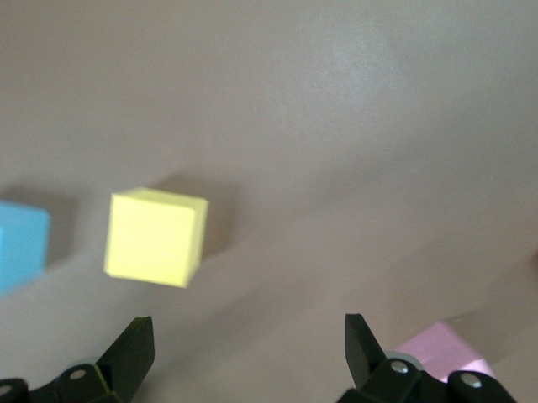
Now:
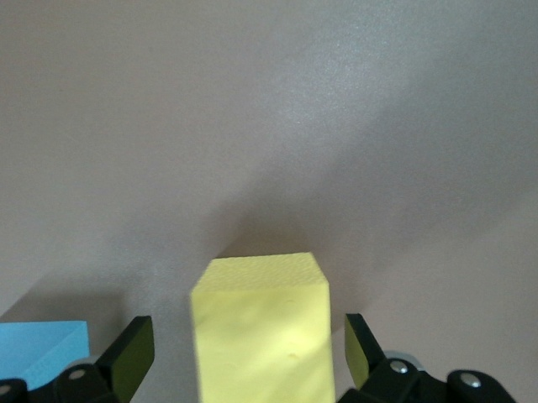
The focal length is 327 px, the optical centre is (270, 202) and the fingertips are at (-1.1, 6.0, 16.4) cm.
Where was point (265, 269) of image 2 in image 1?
[167, 197]
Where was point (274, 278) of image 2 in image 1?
[167, 201]
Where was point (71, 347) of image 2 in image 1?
[33, 225]
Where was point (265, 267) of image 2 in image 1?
[168, 196]
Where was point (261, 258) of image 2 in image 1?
[172, 194]
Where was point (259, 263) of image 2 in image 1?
[166, 194]
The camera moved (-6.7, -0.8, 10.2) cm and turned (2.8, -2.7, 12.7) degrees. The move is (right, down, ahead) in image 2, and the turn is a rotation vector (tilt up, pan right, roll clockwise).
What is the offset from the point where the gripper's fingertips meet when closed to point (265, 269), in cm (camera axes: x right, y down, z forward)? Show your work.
In image 1: (167, 197)
Lens distortion: small
Without the rotation = (167, 197) rotated by (-2.8, 2.7, -12.7) degrees = (187, 234)
Parallax in x = 187 - 265 = -78 px
Pixels from centre = 187 - 270 = -83 px
Depth = (focal length × move right - pixels from centre × move ahead) / parallax = (327 × (-6.7) - (-83) × 10.2) / (-78) = (-2190.9 - (-846.6)) / (-78) = -1344.3 / (-78) = 17.2 cm
Right of the camera = (x - centre x) × depth / focal length = (265 - 270) × 17.2 / 327 = -0.3 cm
Down from the camera = (y - centre y) × depth / focal length = (269 - 202) × 17.2 / 327 = 3.5 cm
From the fingertips = (right, down, depth) - fingertips = (-0.3, 3.5, 17.2) - (-1.1, 6.0, 16.4) = (0.8, -2.5, 0.8) cm
Would the fingertips close on that exact spot? no
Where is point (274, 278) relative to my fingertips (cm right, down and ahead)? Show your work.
In image 1: (167, 201)
Lens distortion: small
Without the rotation = (167, 201) rotated by (-2.8, 2.7, -12.7) degrees = (187, 238)
Parallax in x = 187 - 274 = -87 px
Pixels from centre = 187 - 270 = -83 px
Depth = (focal length × move right - pixels from centre × move ahead) / parallax = (327 × (-6.7) - (-83) × 10.2) / (-87) = (-2190.9 - (-846.6)) / (-87) = -1344.3 / (-87) = 15.5 cm
Right of the camera = (x - centre x) × depth / focal length = (274 - 270) × 15.5 / 327 = 0.2 cm
Down from the camera = (y - centre y) × depth / focal length = (278 - 202) × 15.5 / 327 = 3.6 cm
From the fingertips = (right, down, depth) - fingertips = (0.2, 3.6, 15.5) - (-1.1, 6.0, 16.4) = (1.3, -2.4, -0.9) cm
Would the fingertips close on that exact spot? no
